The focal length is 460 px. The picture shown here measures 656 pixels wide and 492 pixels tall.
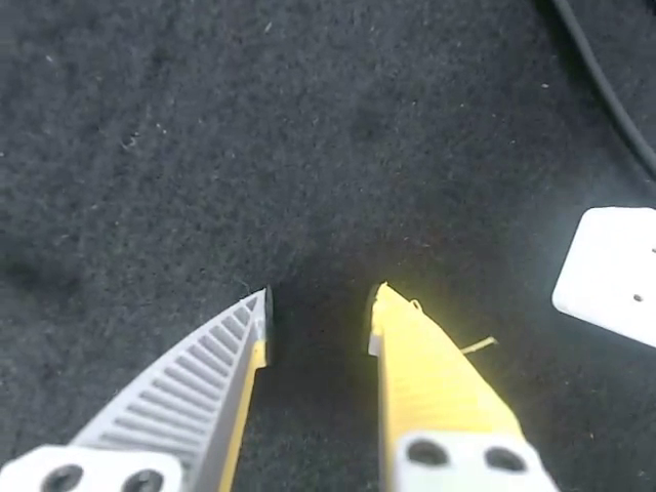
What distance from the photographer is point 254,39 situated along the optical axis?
9.8cm

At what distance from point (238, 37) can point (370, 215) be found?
0.158 feet

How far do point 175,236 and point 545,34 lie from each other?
0.094 metres

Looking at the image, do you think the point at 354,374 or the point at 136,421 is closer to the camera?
the point at 136,421

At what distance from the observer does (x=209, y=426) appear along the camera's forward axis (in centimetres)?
6.9

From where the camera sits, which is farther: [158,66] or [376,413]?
[376,413]

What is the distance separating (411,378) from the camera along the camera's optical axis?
8.8cm

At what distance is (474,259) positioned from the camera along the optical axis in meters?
0.114

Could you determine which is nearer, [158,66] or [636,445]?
[158,66]

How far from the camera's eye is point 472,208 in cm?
11.1

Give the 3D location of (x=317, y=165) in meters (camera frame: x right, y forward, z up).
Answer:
(0.000, 0.105, 0.017)

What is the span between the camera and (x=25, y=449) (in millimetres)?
112

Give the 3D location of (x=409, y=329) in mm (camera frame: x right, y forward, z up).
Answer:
(20, 101, -20)

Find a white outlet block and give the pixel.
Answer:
(615, 271)

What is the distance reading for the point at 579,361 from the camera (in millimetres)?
123

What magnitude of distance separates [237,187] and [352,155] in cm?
2.7

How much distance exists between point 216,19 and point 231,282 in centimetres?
5.7

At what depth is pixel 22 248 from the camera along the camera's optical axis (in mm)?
102
